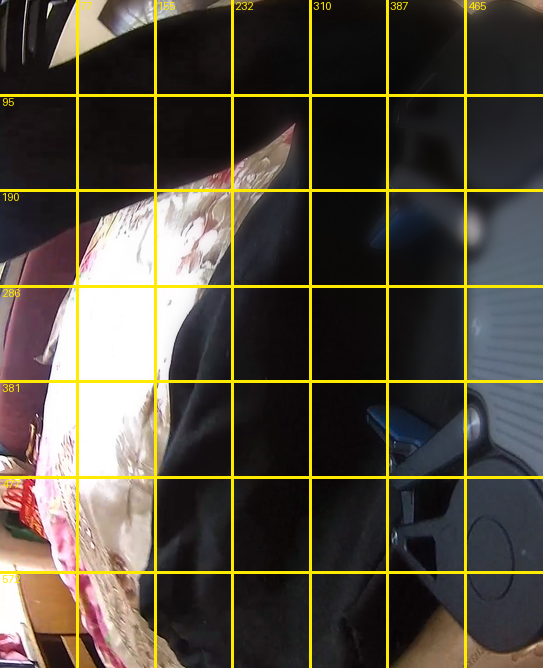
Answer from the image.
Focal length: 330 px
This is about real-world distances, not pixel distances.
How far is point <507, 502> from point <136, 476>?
Approximately 14.1 in.
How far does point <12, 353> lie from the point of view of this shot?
It's roughly 60.9 in from the lens.
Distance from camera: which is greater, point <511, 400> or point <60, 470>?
Probably point <60, 470>.
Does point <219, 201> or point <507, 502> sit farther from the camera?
That would be point <219, 201>.
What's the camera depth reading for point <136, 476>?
12.6 in.
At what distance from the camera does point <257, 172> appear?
13.1 in or so.
